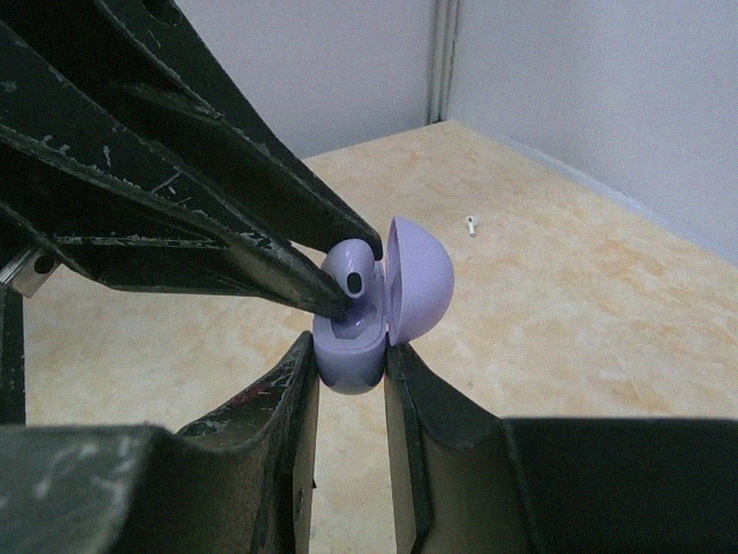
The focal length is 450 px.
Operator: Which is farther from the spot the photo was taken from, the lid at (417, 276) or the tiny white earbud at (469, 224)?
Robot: The tiny white earbud
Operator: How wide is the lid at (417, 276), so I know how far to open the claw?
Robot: Roughly 19 millimeters
